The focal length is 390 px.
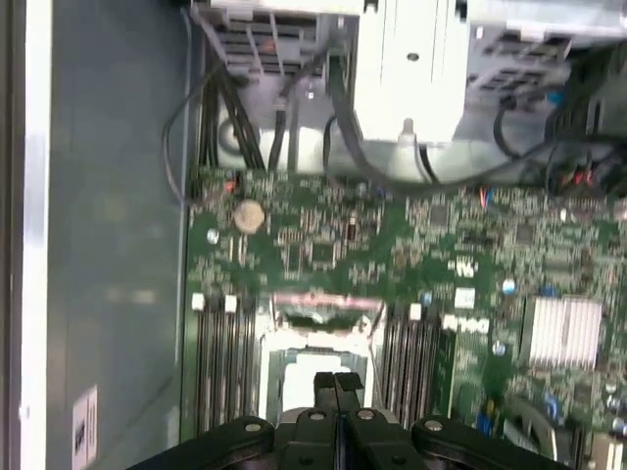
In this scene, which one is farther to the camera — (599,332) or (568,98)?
(599,332)

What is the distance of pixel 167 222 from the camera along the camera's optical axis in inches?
8.89

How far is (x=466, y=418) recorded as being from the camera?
0.267 m

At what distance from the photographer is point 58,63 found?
120 mm

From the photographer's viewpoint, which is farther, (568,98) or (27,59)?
(568,98)

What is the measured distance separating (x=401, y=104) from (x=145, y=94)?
0.394 feet

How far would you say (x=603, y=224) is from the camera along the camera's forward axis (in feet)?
0.842

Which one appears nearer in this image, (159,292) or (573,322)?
(159,292)

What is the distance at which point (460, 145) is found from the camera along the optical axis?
26.6cm

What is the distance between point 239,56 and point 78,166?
0.424ft

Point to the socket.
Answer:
(312, 367)

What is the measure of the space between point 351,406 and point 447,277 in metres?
0.161

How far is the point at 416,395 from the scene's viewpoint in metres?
0.263

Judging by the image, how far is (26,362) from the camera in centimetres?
10.8

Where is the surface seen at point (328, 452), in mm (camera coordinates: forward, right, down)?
(91, 4, 50)

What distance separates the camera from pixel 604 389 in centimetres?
26.5

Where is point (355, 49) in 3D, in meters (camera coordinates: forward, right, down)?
(0.174, 0.019, -0.086)

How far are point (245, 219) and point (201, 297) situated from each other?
56mm
